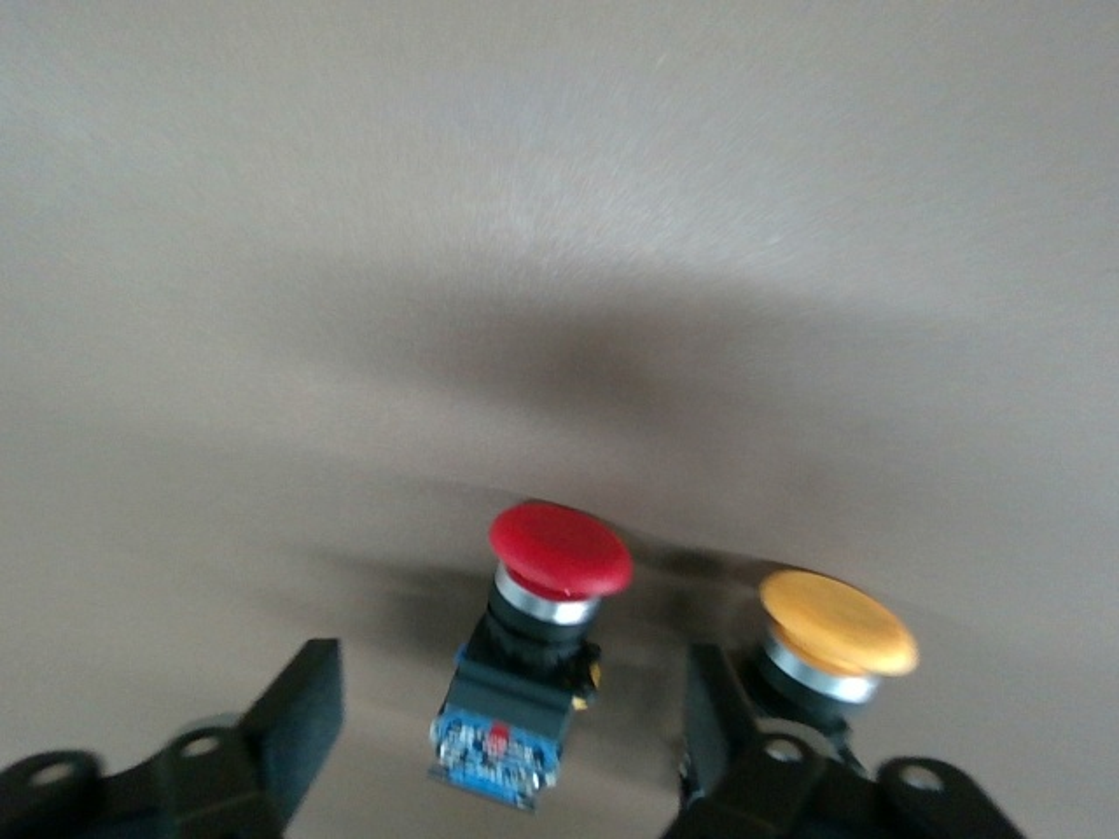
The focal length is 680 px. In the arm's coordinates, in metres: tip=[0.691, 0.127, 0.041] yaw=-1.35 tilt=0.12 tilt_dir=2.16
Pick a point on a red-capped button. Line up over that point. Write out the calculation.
Red-capped button: pixel (530, 673)
Spot straight below the gripper: (526, 648)
Offset right in the picture ≈ 0.001 m
Offset up in the picture ≈ -0.008 m
Picture right, in the arm's axes = (cos(yaw), sin(yaw)) = (cos(-1.35), sin(-1.35)) = (0.219, -0.976)
Picture up, in the arm's axes = (-sin(yaw), cos(yaw)) = (0.976, 0.219)
Move = offset right × picture right + offset up × picture up = 0.001 × (0.219, -0.976) + (-0.008) × (0.976, 0.219) = (-0.008, -0.003) m
Goal = tip + move = (0.691, 0.127) + (-0.008, -0.003) = (0.683, 0.124) m
Distance to move = √((-0.008)² + (-0.003)²) = 0.009 m
Lined up to begin with (within 0.02 m)? 0.009 < 0.02, so yes
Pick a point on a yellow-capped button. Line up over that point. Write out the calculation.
Yellow-capped button: pixel (831, 644)
Spot straight below the gripper: (526, 648)
Offset right in the picture ≈ 0.077 m
Offset up in the picture ≈ 0.003 m
Picture right, in the arm's axes = (cos(yaw), sin(yaw)) = (cos(-1.35), sin(-1.35)) = (0.219, -0.976)
Picture up, in the arm's axes = (-sin(yaw), cos(yaw)) = (0.976, 0.219)
Move = offset right × picture right + offset up × picture up = 0.077 × (0.219, -0.976) + 0.003 × (0.976, 0.219) = (0.020, -0.074) m
Goal = tip + move = (0.691, 0.127) + (0.020, -0.074) = (0.711, 0.053) m
Distance to move = √(0.020² + (-0.074)²) = 0.077 m
Lined up to begin with (within 0.02 m)? 0.077 ≥ 0.02, so no
